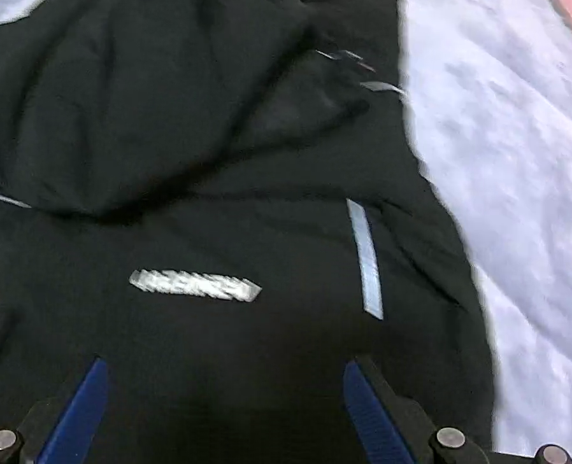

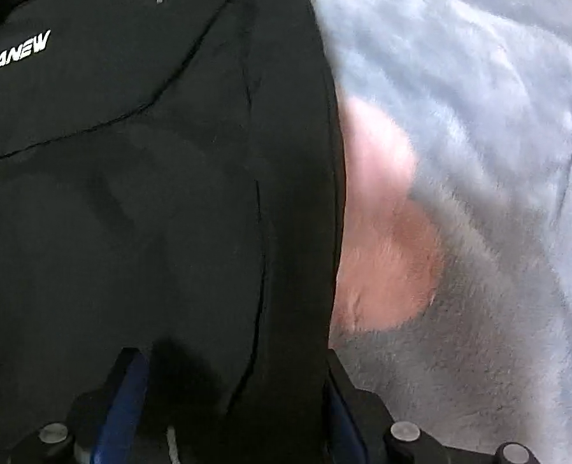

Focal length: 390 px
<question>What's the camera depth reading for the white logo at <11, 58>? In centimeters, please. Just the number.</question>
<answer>16.4</answer>
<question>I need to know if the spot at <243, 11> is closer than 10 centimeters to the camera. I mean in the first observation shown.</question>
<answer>No.</answer>
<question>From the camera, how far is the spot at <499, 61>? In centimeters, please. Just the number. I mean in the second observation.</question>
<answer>13.4</answer>
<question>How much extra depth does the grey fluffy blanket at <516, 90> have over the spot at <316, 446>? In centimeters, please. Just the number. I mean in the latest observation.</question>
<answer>3.5</answer>
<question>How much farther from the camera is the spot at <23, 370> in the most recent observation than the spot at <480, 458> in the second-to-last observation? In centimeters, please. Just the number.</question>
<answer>6.2</answer>
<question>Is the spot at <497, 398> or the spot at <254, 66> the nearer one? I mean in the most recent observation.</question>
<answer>spot at <497, 398></answer>
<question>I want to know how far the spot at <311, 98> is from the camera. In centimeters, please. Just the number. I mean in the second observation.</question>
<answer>12.0</answer>
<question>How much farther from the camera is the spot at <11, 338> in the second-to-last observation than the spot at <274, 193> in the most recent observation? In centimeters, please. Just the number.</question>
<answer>9.4</answer>
